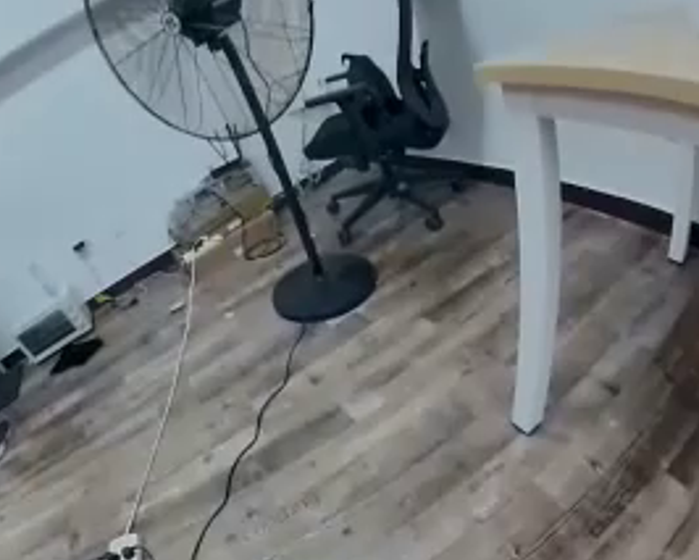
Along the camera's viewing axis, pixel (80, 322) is 1948 mm out.
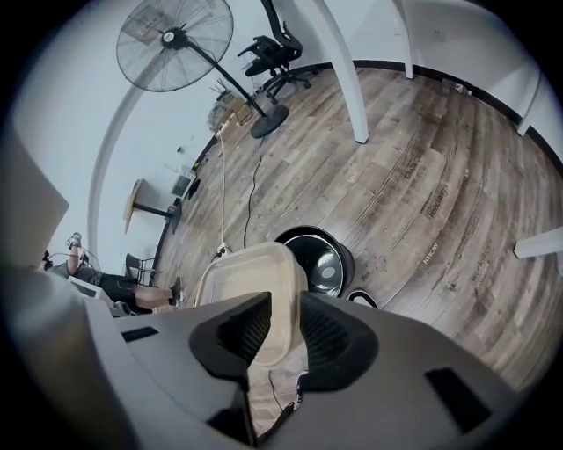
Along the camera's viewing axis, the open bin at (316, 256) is 538 mm out.
